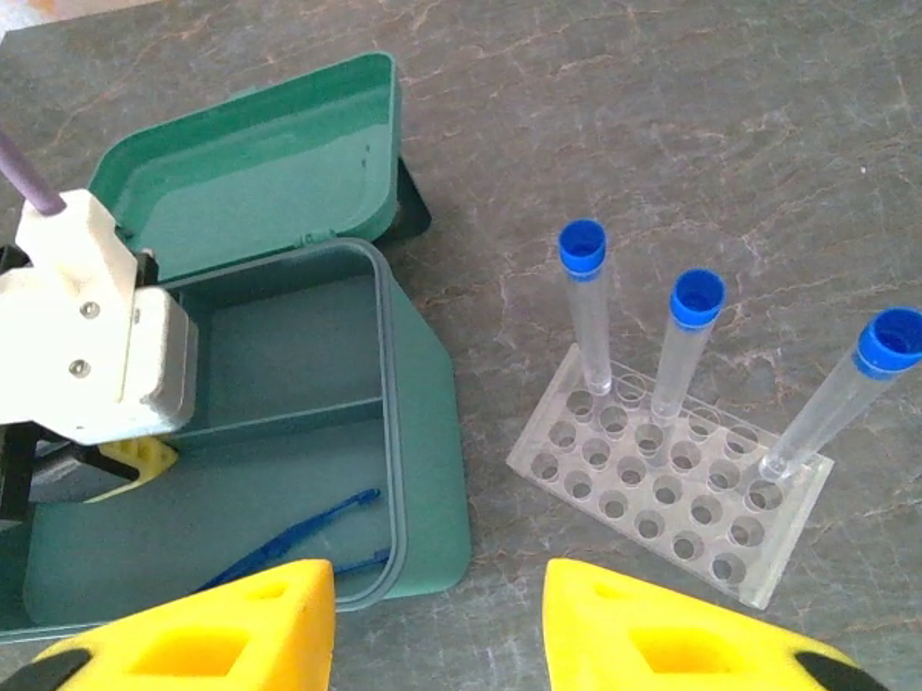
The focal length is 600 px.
Is the test tube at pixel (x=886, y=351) closer to the camera or farther from it than the teal divided tray at pixel (x=328, y=391)?
closer
Which horizontal direction in the frame leads the teal divided tray at pixel (x=328, y=391) to the test tube?
right
